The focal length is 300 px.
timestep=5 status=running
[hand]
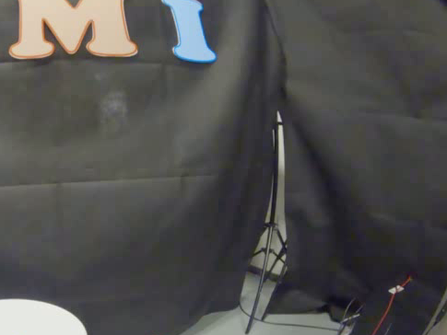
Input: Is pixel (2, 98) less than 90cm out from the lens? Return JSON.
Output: {"value": true}
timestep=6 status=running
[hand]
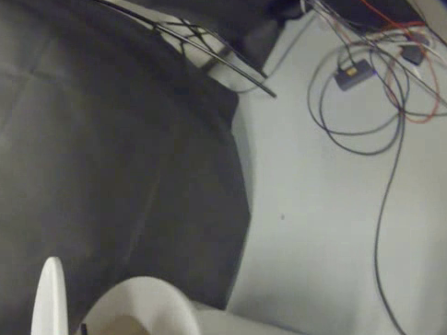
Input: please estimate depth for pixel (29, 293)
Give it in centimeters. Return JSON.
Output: {"value_cm": 37.7}
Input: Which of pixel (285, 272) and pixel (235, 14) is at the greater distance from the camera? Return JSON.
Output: {"value": "pixel (235, 14)"}
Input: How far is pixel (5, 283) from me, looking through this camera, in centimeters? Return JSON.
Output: {"value_cm": 35.8}
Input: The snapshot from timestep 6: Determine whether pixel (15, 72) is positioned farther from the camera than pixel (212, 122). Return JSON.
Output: {"value": false}
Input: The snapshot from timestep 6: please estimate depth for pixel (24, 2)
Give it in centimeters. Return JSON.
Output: {"value_cm": 50.0}
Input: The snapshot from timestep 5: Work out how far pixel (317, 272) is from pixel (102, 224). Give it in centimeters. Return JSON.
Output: {"value_cm": 84.9}
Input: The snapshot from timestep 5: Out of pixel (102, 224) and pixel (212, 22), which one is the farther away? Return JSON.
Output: {"value": "pixel (212, 22)"}
